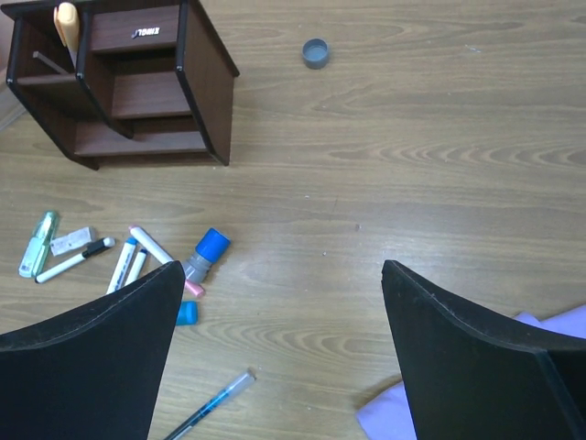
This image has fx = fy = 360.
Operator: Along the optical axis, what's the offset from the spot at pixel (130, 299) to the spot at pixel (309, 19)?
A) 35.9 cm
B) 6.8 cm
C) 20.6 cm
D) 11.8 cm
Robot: A) 35.9 cm
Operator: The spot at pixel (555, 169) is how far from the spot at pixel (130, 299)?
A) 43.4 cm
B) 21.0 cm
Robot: A) 43.4 cm
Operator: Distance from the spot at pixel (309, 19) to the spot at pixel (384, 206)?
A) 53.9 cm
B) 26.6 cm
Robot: B) 26.6 cm
